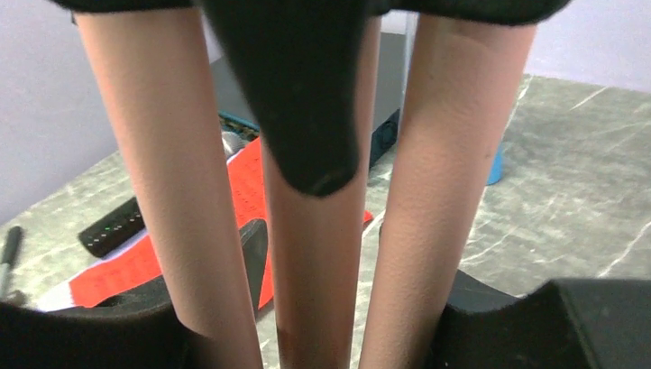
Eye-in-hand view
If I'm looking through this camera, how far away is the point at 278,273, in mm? Close to 73 millimeters.
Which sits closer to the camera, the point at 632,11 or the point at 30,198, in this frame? The point at 632,11 is closer.
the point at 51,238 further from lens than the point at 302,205 yes
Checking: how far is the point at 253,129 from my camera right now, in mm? Approximately 560 millimeters.
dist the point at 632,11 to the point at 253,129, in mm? It's about 481 millimeters.
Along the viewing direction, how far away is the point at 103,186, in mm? Depth: 622 millimeters.
